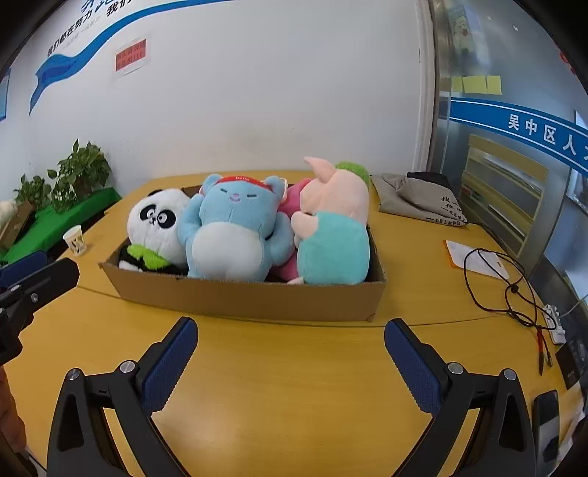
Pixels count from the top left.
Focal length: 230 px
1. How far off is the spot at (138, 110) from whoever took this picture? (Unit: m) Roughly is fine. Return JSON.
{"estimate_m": 0.76}
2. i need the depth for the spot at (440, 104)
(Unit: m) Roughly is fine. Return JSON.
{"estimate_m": 0.64}
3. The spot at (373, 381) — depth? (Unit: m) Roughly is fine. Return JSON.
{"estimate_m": 0.23}
